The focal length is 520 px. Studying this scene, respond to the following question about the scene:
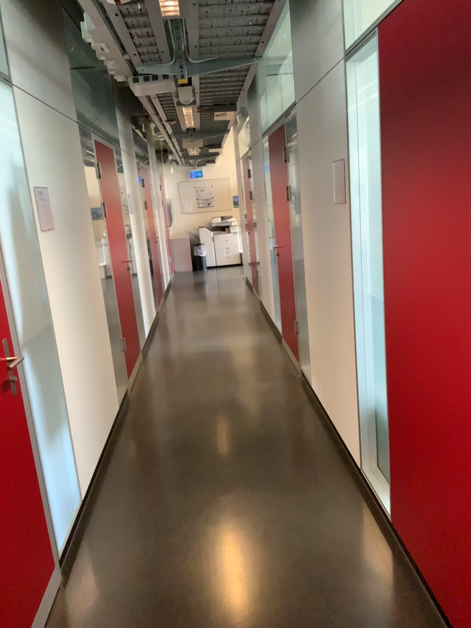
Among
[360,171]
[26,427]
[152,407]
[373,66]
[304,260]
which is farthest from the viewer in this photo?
[152,407]

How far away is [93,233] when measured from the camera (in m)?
3.77

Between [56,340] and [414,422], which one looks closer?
[414,422]

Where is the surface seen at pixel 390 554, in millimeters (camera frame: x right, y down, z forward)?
(673, 1070, 2270)

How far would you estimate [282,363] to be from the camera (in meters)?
4.97

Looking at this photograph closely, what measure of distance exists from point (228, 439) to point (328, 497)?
93 centimetres

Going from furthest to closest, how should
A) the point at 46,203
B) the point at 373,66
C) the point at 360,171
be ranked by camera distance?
1. the point at 46,203
2. the point at 360,171
3. the point at 373,66

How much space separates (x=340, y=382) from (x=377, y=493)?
2.54 ft

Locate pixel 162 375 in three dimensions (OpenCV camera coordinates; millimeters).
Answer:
(-678, 638, 4910)

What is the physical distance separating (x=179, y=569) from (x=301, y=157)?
2.39m

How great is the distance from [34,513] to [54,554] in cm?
32

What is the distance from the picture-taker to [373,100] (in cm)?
231

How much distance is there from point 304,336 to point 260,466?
4.11 ft

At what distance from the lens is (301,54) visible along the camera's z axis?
287 cm

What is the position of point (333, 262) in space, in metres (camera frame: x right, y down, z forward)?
(0.58, -0.26, 3.08)

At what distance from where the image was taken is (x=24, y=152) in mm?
2281

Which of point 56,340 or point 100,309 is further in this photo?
point 100,309

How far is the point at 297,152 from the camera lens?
131 inches

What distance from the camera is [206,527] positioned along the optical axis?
2.57 m

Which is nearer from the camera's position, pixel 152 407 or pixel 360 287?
pixel 360 287

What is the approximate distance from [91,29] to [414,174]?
158 centimetres

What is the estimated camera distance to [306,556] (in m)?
2.31

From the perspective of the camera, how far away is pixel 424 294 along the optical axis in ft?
5.73
